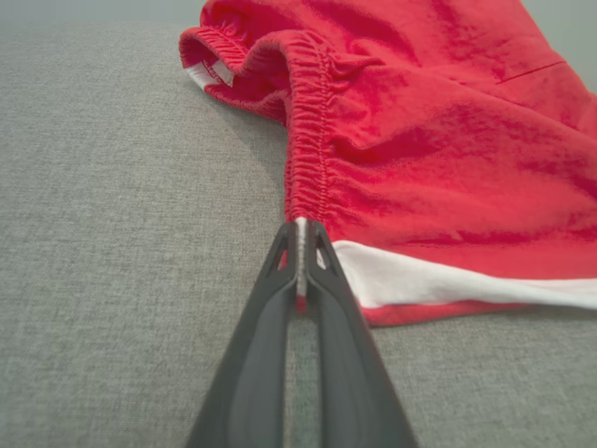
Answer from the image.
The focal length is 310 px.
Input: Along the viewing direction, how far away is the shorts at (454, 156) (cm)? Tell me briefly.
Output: It's about 13.1 cm away.
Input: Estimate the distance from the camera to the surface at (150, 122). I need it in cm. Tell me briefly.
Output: The surface at (150, 122) sits about 16.7 cm away.
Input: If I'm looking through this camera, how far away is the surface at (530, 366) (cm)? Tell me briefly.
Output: The surface at (530, 366) sits about 11.1 cm away.
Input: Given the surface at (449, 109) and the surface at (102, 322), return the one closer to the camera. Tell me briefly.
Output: The surface at (102, 322) is the nearer one.
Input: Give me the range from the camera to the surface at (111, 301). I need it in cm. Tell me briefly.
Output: It's 10.6 cm away.
